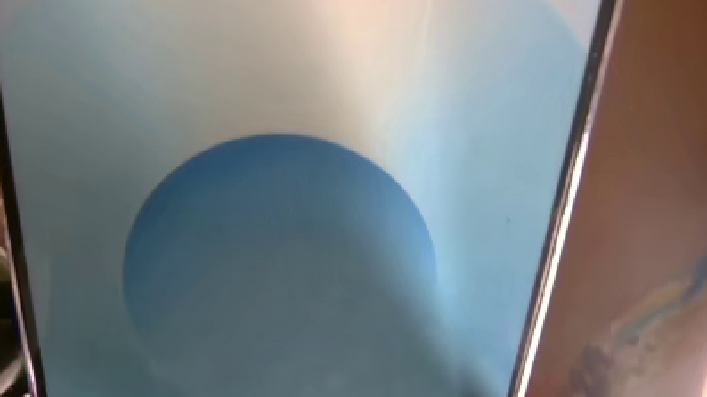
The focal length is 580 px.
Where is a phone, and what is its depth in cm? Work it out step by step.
Pixel: (291, 111)
Endpoints: (13, 263), (554, 263)
Size in the image = 554 - 13 = 541 px
Actual size: about 6.9 cm
Depth = focal length * actual size / size in the image = 580 * 6.9 / 541 = 7.4 cm
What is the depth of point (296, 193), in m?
0.072
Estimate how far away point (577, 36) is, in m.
0.063
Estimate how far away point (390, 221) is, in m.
0.072
